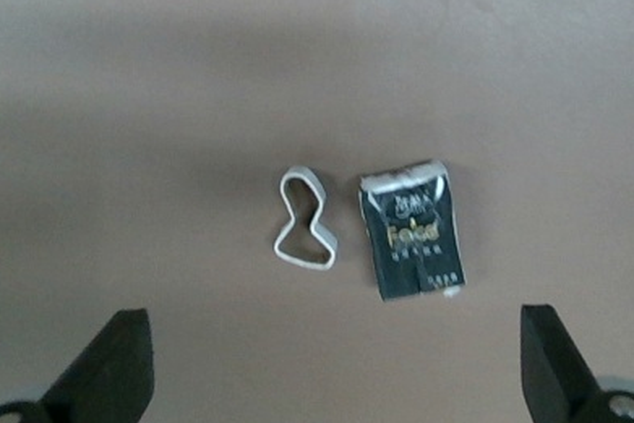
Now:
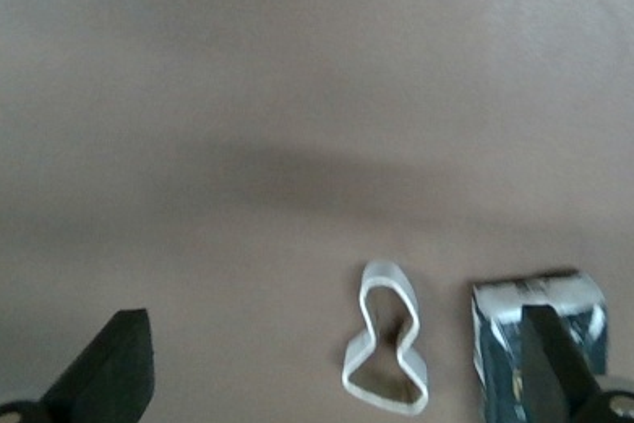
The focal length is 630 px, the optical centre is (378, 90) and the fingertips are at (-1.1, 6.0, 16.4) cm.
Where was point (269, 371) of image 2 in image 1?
[224, 251]
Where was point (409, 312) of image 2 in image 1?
[315, 196]
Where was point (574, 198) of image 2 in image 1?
[423, 107]
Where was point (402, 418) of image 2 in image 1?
[319, 272]
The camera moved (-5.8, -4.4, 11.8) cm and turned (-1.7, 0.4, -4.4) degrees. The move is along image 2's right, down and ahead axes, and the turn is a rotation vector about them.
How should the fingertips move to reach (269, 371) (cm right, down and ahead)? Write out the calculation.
Match in image 1: (224, 251)
Lens distortion: small
Without the rotation = (224, 251) rotated by (1.7, -0.4, 4.4) degrees = (209, 219)
Disparity in y = 219 - 371 = -152 px
Pixels from centre = 219 - 90 = 129 px
Depth = (focal length * move down - pixels from centre * move ahead) / disparity = (630 * (-4.4) - 129 * 11.8) / (-152) = (-2772 - 1522.2) / (-152) = -4294.2 / (-152) = 28.3 cm
Right of the camera = (x - centre x) * depth / focal length = (269 - 378) * 28.3 / 630 = -4.9 cm
Down from the camera = (y - centre y) * depth / focal length = (371 - 90) * 28.3 / 630 = 12.6 cm
From the fingertips = (right, down, depth) - fingertips = (-4.9, 12.6, 28.3) - (-1.1, 6.0, 16.4) = (-3.8, 6.6, 11.9) cm
Between the fingers? no
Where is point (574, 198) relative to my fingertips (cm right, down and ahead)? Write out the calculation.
Match in image 1: (423, 107)
Lens distortion: small
Without the rotation = (423, 107) rotated by (1.7, -0.4, 4.4) degrees = (418, 92)
Disparity in x = 418 - 574 = -156 px
Pixels from centre = 418 - 378 = 40 px
Depth = (focal length * move right - pixels from centre * move ahead) / disparity = (630 * (-5.8) - 40 * 11.8) / (-156) = (-3654 - 472) / (-156) = -4126 / (-156) = 26.4 cm
Right of the camera = (x - centre x) * depth / focal length = (574 - 378) * 26.4 / 630 = 8.2 cm
Down from the camera = (y - centre y) * depth / focal length = (198 - 90) * 26.4 / 630 = 4.5 cm
From the fingertips = (right, down, depth) - fingertips = (8.2, 4.5, 26.4) - (-1.1, 6.0, 16.4) = (9.3, -1.5, 10.0) cm
Between the fingers? no
